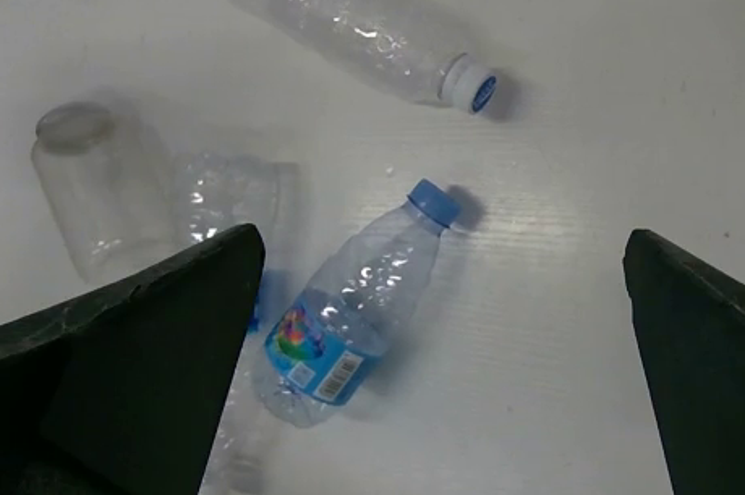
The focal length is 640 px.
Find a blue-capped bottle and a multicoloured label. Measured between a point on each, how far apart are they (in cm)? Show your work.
Blue-capped bottle: pixel (337, 329), depth ~ 35.6 cm
Multicoloured label: pixel (308, 353), depth ~ 35.5 cm
Gap across the image ~ 2.1 cm
Depth gap = 35.6 - 35.5 = 0.1 cm
Total distance = sqrt(gap across the image**2 + depth gap**2) = sqrt(2.1**2 + 0.1**2) = 2.1 cm
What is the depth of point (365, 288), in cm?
36.9
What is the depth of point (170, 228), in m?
0.479
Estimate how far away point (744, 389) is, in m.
0.086
